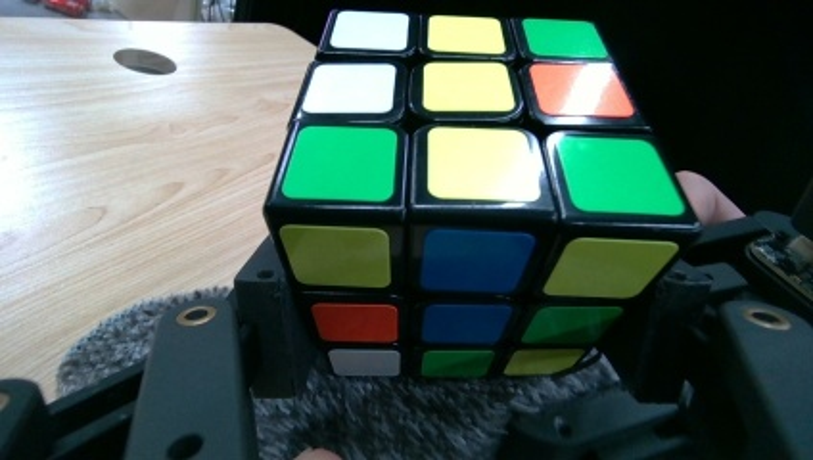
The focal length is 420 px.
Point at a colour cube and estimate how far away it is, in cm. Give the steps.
Location: (482, 219)
Edge pixels: (271, 190), (685, 200)
Size in the image = sqrt((685 - 271)^2 + (200 - 190)^2) = 414 px
Real size: about 6.3 cm
Distance from the camera = focal length * real size / size in the image = 420 * 6.3 / 414 = 6.4 cm
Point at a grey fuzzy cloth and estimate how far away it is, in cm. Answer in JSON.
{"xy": [447, 416], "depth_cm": 16.6}
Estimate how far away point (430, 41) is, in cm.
8.4
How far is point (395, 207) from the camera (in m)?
0.06
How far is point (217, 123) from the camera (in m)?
0.35
